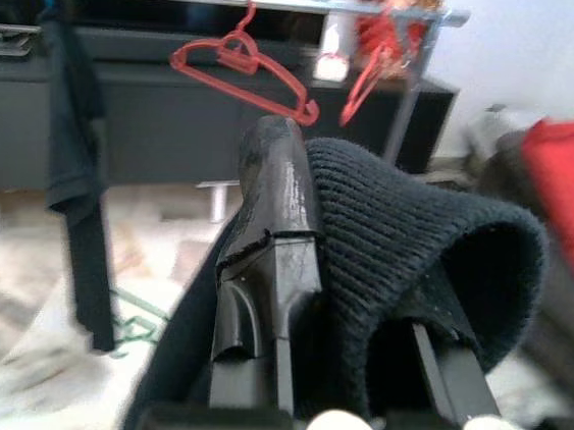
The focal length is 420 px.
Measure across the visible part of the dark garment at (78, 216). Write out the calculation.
Physical size ≈ 58.0 cm
Endpoints: (70, 27), (83, 325)
Size in pixels = √((83 - 70)² + (325 - 27)²) = 298 px
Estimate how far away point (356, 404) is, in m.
0.072
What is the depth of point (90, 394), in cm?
91.6
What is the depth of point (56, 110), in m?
0.645
